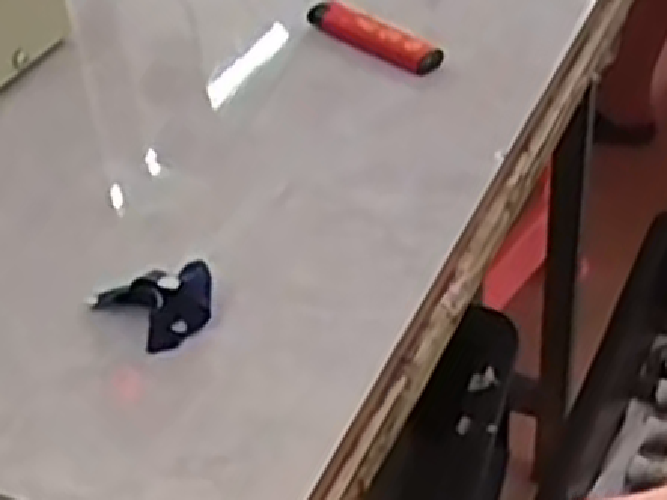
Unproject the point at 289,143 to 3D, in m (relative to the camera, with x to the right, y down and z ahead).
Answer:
(-0.019, -0.047, 0.527)

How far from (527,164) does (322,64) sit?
4.70 inches

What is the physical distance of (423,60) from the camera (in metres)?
0.578

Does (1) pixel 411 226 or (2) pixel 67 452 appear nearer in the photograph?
(2) pixel 67 452

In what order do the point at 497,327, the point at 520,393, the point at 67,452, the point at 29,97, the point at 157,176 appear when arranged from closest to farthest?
the point at 67,452 < the point at 157,176 < the point at 29,97 < the point at 497,327 < the point at 520,393

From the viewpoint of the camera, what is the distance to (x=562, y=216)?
3.539ft

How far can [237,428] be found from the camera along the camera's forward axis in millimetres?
409

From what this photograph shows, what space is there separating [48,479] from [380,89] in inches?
10.03

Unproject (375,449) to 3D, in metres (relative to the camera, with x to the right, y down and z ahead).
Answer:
(0.014, 0.068, 0.412)

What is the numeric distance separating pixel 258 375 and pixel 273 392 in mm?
11

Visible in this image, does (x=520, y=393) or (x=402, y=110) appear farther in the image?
(x=520, y=393)

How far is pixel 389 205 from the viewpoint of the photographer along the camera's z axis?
0.493 meters

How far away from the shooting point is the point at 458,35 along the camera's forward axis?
606 mm

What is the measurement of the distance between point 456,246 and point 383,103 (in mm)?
105

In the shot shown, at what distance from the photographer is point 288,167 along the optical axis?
0.516 m

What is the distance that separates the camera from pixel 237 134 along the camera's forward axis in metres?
0.534

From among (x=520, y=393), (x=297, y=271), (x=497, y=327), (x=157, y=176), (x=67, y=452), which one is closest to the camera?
(x=67, y=452)

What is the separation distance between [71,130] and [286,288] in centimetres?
16.4

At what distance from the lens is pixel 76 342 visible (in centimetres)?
44.7

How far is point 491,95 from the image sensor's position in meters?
0.562

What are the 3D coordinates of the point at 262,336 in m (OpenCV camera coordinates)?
(-0.026, 0.032, 0.443)

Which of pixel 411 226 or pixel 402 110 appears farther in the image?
pixel 402 110
